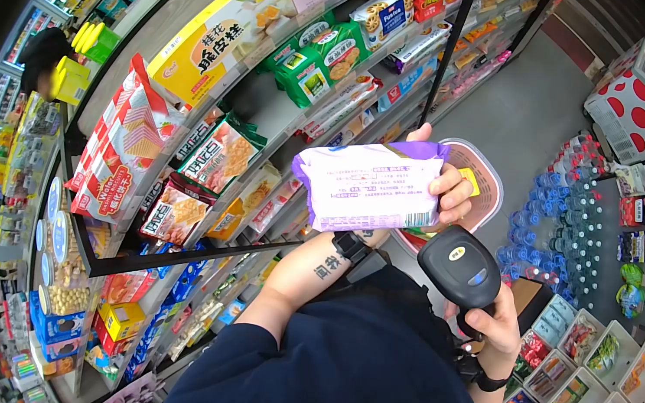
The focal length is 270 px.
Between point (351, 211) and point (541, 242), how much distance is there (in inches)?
68.41

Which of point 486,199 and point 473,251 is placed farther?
point 486,199

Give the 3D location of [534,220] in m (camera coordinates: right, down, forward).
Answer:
(1.184, 0.070, 1.154)

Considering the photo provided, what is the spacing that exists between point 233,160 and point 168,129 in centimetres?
15.3

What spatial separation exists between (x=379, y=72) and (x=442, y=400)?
75.5 cm

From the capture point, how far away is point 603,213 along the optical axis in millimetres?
923

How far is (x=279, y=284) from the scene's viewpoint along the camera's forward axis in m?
0.403

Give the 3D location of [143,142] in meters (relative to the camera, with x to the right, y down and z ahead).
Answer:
(-0.278, -0.099, 0.337)

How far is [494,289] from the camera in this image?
223mm

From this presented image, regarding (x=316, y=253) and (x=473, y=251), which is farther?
(x=316, y=253)

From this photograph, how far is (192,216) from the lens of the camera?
0.501m

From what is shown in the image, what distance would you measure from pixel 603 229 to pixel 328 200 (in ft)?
5.844

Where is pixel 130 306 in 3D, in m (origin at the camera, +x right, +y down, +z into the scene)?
(-0.543, 0.257, 0.547)

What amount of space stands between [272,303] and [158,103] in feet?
1.124

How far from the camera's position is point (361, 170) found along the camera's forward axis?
29.1 cm

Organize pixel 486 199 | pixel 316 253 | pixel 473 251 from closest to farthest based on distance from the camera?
pixel 473 251 < pixel 316 253 < pixel 486 199

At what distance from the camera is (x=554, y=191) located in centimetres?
110.4

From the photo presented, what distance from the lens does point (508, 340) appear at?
232mm

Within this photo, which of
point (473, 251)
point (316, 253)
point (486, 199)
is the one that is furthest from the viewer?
point (486, 199)

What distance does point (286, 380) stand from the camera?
0.192m

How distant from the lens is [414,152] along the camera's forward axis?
0.286 meters

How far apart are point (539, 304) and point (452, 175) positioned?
1.197 meters
